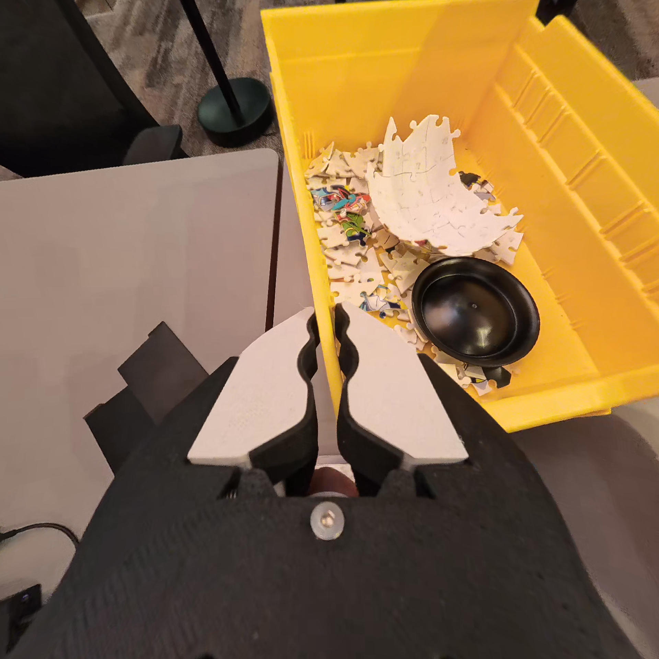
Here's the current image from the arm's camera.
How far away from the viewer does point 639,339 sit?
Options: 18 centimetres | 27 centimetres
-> 18 centimetres
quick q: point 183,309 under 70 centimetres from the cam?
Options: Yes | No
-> Yes
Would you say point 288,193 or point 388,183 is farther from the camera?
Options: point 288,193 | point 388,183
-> point 288,193
